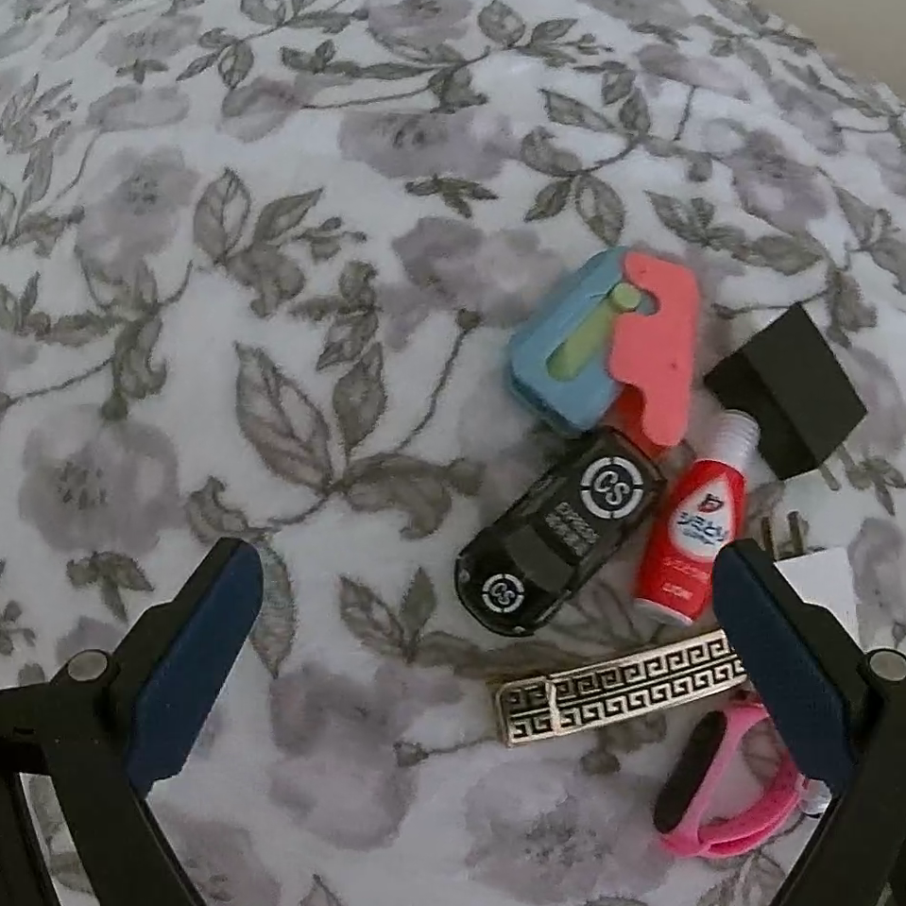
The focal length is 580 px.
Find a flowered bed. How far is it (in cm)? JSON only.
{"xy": [128, 264], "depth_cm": 19.7}
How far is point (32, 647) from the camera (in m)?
0.141
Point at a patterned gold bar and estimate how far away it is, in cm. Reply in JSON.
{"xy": [619, 687], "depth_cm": 14.6}
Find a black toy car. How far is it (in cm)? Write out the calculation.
Location: (557, 543)
Edge pixels: (473, 618), (641, 449)
Size in pixels = sqrt((641 - 473)^2 + (618 - 449)^2) = 238 px
True size ≈ 6.8 cm
Depth = focal length * true size / size in pixels = 580 * 6.8 / 238 = 16.6 cm
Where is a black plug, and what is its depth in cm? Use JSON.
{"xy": [789, 392], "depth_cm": 17.3}
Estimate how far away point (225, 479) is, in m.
0.172
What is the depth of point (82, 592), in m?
0.151
